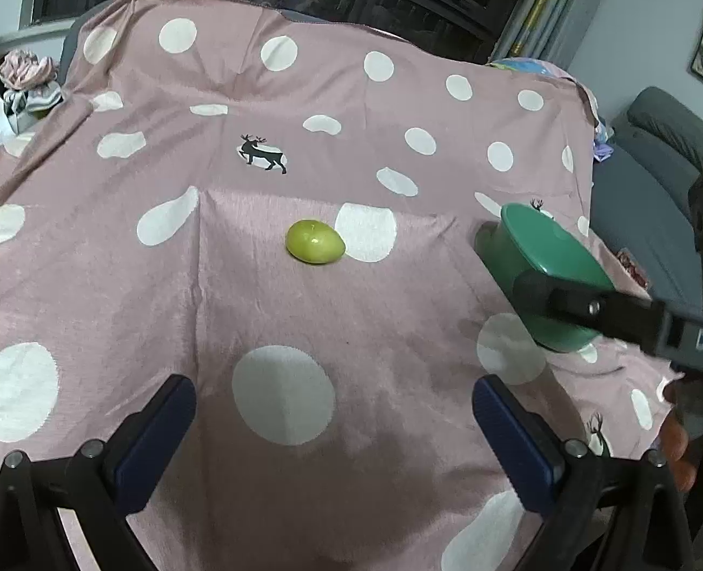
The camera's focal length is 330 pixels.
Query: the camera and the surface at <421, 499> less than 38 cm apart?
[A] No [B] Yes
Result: [B]
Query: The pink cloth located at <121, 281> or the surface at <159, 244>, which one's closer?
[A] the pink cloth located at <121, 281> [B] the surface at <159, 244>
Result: [A]
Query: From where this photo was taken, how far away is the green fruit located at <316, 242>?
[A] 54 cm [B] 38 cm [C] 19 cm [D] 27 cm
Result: [D]
